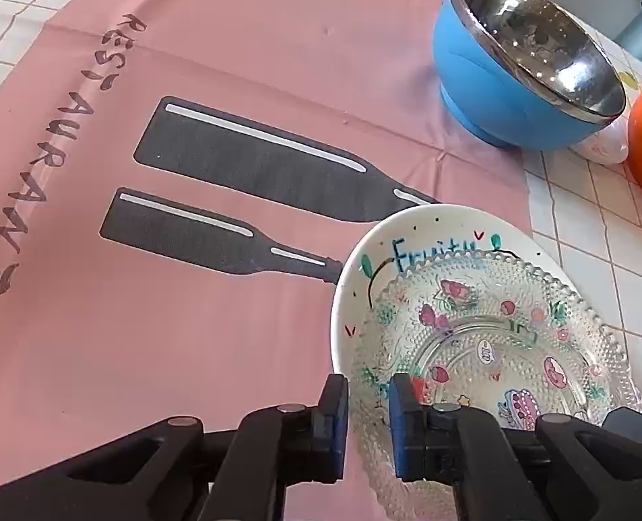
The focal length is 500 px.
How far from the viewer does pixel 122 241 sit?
18.5cm

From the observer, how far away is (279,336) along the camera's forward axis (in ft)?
0.62

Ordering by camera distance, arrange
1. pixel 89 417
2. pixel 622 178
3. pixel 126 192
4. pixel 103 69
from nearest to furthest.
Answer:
pixel 89 417 → pixel 126 192 → pixel 103 69 → pixel 622 178

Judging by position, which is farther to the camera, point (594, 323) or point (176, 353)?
point (594, 323)

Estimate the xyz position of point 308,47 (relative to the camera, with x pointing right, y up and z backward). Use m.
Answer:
(-0.010, 0.126, -0.278)

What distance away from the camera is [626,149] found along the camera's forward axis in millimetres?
337

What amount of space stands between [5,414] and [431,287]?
174mm

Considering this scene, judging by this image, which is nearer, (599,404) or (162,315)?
(162,315)

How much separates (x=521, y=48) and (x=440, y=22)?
0.226 ft

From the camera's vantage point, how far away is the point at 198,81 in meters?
0.24

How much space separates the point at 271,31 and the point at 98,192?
149 mm

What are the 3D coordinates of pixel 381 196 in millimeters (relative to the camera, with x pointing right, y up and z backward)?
(29, 31, -240)

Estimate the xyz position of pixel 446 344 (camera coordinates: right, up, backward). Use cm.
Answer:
(5.1, -3.4, -19.7)

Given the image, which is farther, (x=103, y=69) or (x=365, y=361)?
(x=103, y=69)

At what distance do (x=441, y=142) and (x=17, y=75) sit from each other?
23.2 cm

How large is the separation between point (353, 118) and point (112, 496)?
23.0cm

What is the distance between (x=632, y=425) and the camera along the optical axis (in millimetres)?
171

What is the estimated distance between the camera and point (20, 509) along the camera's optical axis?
0.188ft

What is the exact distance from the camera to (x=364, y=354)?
0.598ft

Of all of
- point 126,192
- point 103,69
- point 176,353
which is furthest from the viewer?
point 103,69

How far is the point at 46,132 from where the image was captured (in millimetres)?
195

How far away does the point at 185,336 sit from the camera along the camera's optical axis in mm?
177

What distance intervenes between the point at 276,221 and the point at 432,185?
91mm
